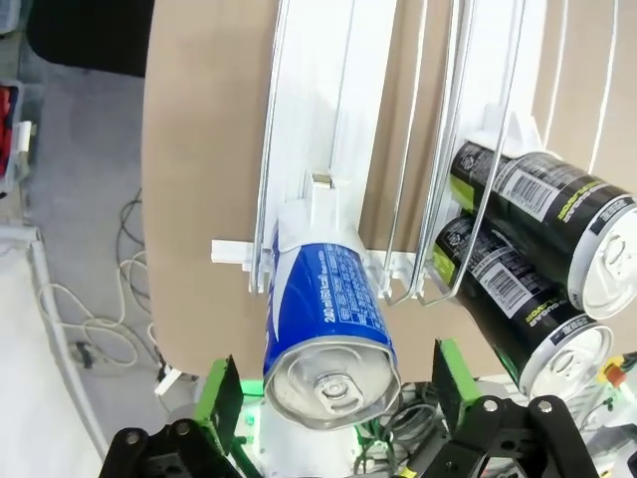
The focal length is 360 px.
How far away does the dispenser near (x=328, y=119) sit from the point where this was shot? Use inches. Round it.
8 in

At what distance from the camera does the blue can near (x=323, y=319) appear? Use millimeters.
126 mm

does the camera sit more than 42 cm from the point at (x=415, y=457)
Yes

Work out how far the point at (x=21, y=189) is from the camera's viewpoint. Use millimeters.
1014 mm

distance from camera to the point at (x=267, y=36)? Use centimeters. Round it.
19 cm

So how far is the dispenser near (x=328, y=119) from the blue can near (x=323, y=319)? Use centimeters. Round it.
14 cm

